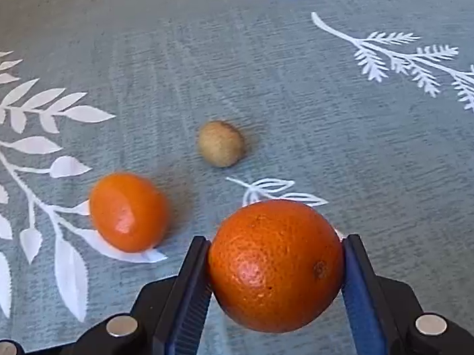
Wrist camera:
If the small greenish-brown fruit located at (220, 143) started tipping sideways toward the smaller orange located at (128, 212), which side of the small greenish-brown fruit located at (220, 143), left or right as the camera sees it, would need a brace? left
Would pushing the smaller orange located at (128, 212) to the right, as seen from the camera, move it toward the small greenish-brown fruit located at (220, 143)? yes
